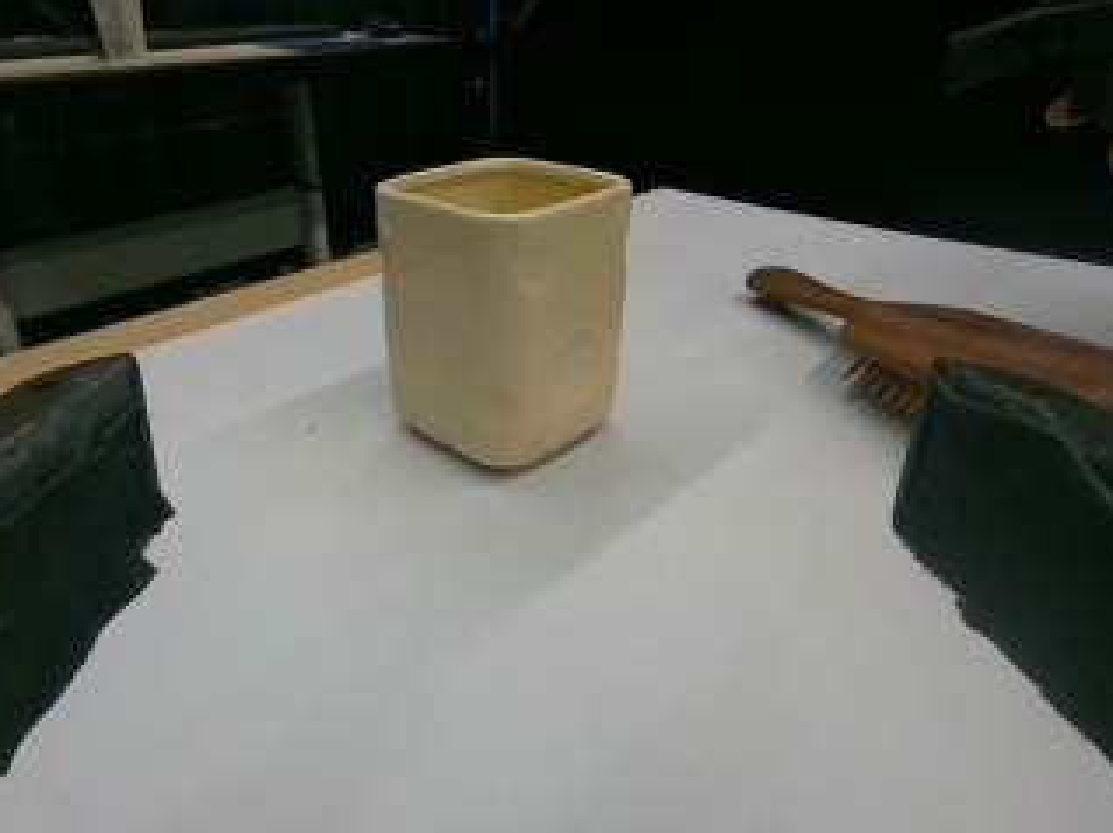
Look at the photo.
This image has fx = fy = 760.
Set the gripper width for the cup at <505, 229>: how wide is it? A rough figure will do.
0.10 metres
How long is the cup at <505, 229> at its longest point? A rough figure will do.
0.14 metres
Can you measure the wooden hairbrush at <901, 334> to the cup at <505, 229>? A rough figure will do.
0.20 metres
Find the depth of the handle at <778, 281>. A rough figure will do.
0.45 metres
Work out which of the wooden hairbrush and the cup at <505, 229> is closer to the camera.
the cup
